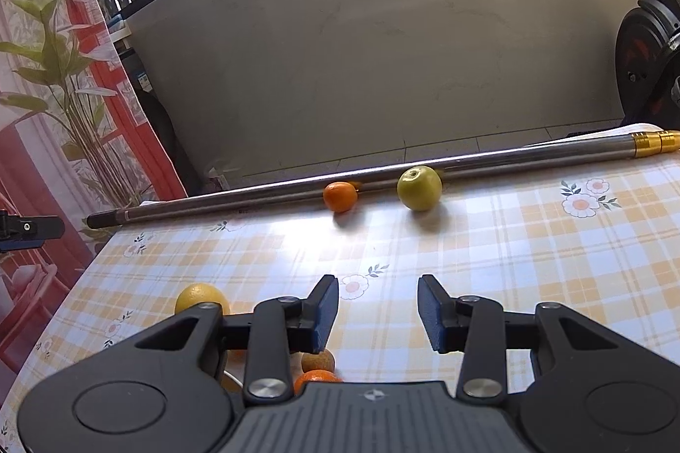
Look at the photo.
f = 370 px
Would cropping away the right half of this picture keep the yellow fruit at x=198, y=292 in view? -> yes
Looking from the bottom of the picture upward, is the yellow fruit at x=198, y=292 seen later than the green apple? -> no
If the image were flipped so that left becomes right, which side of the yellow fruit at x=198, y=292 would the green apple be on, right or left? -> left
